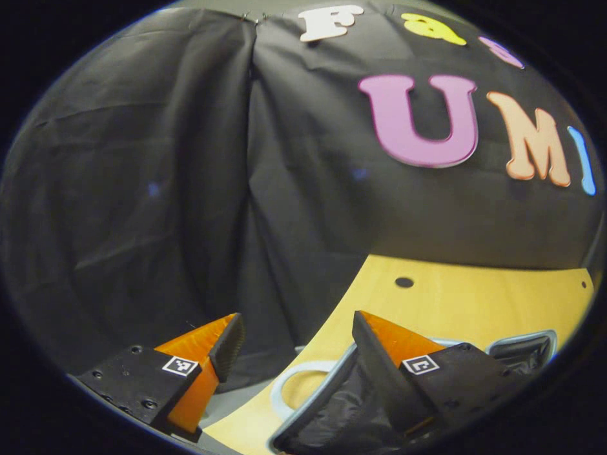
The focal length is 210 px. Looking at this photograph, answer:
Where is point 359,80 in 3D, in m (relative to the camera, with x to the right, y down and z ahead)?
(0.155, -0.455, 0.411)

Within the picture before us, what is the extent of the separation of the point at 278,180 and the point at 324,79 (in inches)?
15.72

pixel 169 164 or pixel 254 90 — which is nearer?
pixel 169 164

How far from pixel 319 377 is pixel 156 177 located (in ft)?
2.062

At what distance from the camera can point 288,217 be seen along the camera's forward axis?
0.674 metres

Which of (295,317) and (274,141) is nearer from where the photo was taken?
(274,141)

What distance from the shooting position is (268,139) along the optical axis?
619 mm

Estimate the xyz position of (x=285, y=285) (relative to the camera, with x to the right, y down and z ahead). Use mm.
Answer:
(-70, 252, 757)

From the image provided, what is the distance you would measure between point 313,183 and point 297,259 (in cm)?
30.1

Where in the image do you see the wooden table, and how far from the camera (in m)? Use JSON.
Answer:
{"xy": [467, 296], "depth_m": 0.369}

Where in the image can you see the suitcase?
(337, 406)

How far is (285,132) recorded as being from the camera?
23.40 inches

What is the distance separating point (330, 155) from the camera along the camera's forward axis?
1.855 ft

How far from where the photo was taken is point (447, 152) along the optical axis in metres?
0.395

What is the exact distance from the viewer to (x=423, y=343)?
8.1 centimetres

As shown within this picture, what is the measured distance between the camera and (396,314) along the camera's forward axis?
37.8 centimetres

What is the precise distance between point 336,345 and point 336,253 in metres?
0.404

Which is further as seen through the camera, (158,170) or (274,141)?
(274,141)

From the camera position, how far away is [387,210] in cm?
55.7
